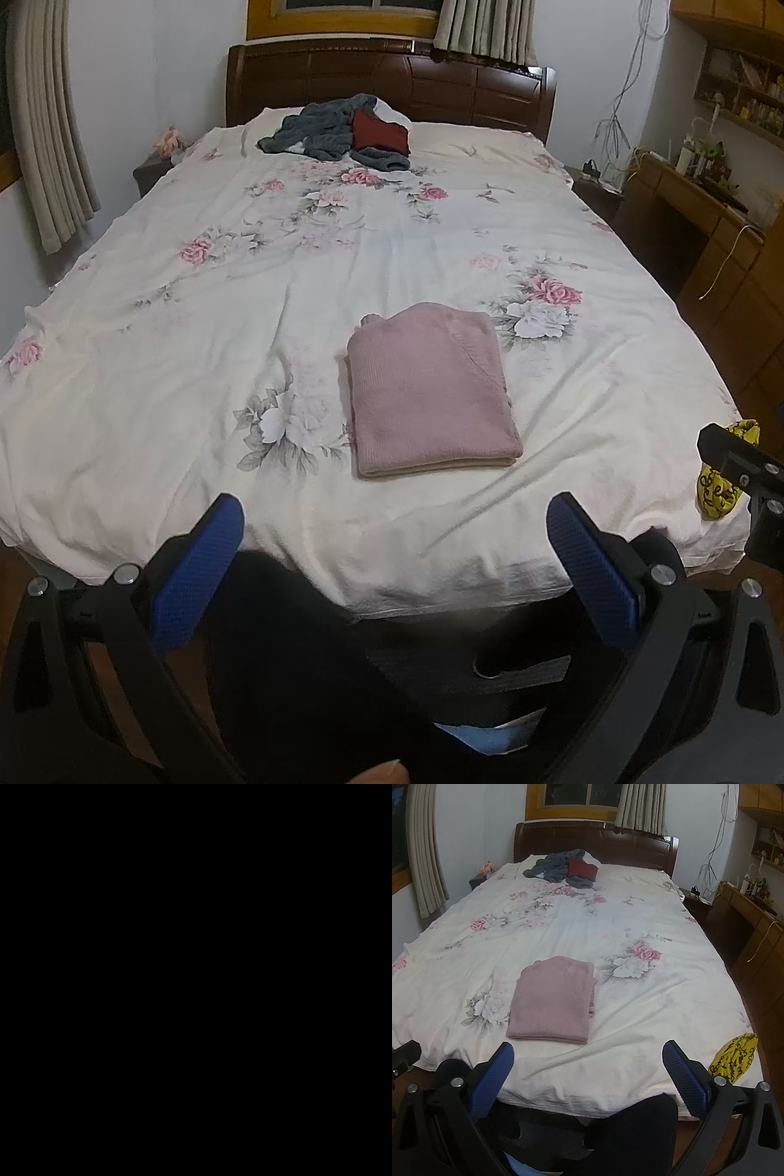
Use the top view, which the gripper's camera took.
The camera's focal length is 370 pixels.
is the pink sweater @ [430, 393] over 15 centimeters wide
Write 1 for yes and 0 for no. Answer: 1
